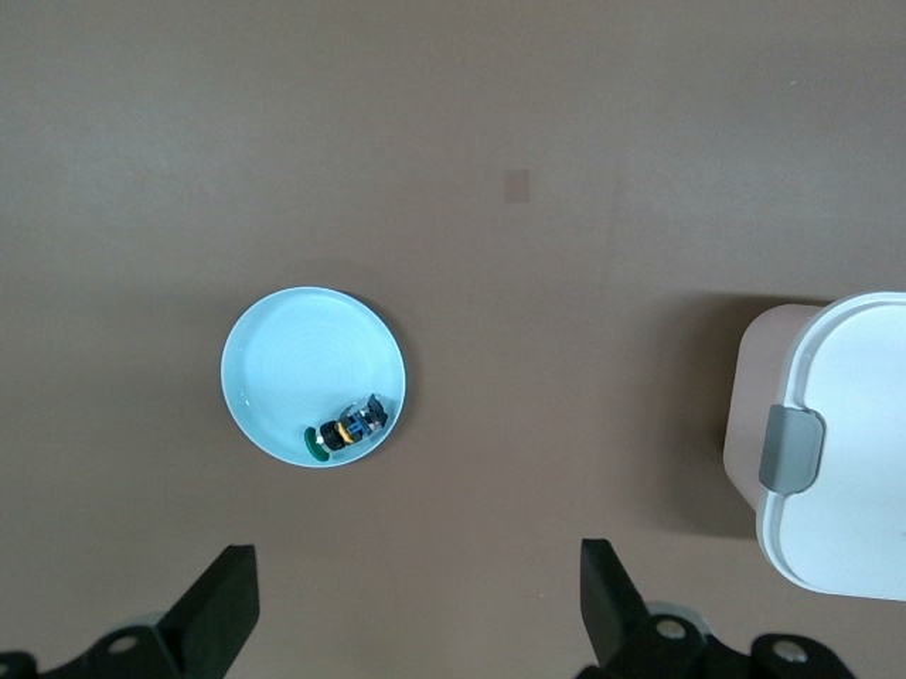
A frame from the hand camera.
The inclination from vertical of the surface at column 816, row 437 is 89°.
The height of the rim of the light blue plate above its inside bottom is 1.8 centimetres.
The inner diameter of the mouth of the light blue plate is 17.5 centimetres.
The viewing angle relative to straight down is 11°.
